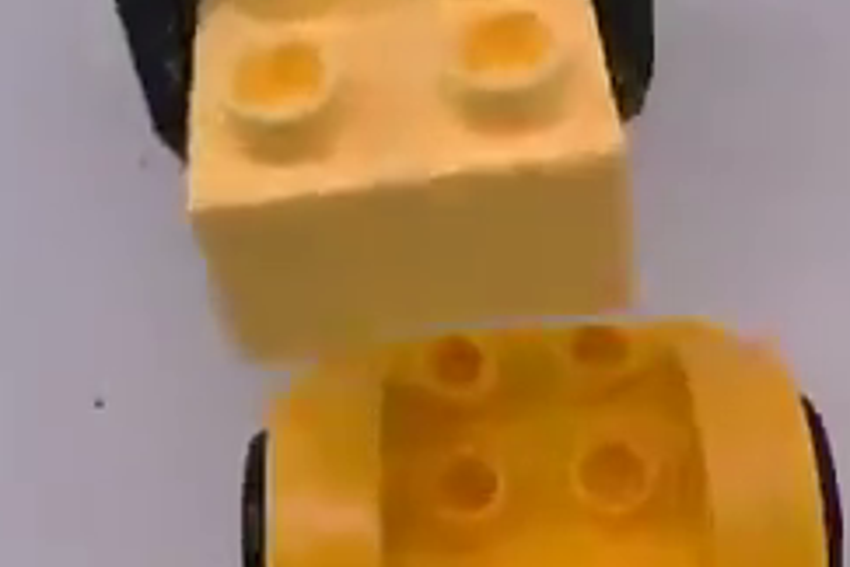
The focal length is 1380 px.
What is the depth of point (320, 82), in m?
0.10
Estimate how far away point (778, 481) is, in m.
0.13
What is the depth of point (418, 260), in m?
0.10
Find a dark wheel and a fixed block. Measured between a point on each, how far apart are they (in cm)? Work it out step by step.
Dark wheel: at (816, 439), depth ≈ 15.0 cm
Fixed block: at (407, 169), depth ≈ 9.8 cm
Gap in the image plane ≈ 4.8 cm
Depth gap = 15.0 − 9.8 = 5.2 cm
Total distance = √(gap in the image plane² + depth gap²) = √(4.8² + 5.2²) = 7.1 cm
